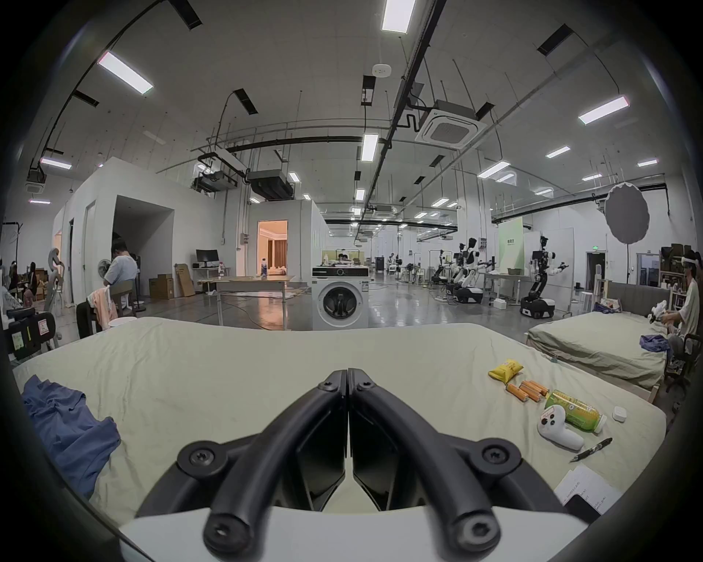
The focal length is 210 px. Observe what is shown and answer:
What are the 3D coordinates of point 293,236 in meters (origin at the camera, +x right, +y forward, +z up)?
(-1.964, 6.742, 1.522)

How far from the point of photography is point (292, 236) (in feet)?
22.118

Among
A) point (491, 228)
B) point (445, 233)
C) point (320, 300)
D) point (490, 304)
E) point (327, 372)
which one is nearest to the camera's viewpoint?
point (327, 372)

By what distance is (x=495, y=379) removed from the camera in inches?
18.00

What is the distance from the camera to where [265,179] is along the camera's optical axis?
16.915ft

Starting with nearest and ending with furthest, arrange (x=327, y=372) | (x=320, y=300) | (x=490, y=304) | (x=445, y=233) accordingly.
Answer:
1. (x=327, y=372)
2. (x=320, y=300)
3. (x=490, y=304)
4. (x=445, y=233)

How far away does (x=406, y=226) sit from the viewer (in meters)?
7.969

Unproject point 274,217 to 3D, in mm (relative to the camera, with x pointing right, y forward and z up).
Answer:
(-2647, 6642, 2208)

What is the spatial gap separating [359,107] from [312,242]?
14.877ft

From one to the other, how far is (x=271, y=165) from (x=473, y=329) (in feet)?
29.543

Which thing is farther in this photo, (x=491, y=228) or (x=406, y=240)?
(x=406, y=240)

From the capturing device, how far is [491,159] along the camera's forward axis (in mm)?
5907

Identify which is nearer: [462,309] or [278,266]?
[462,309]

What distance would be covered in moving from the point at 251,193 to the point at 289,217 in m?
1.772

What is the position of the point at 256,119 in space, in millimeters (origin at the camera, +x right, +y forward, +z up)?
(-2817, 4480, 4783)

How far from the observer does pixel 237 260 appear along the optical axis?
610.6 cm

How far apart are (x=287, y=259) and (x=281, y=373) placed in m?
6.641

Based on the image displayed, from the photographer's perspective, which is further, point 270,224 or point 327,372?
point 270,224

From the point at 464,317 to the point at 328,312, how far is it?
2460mm

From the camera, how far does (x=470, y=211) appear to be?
19.847ft

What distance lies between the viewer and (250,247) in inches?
261.65

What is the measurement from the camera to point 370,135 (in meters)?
3.399

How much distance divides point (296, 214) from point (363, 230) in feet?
9.055
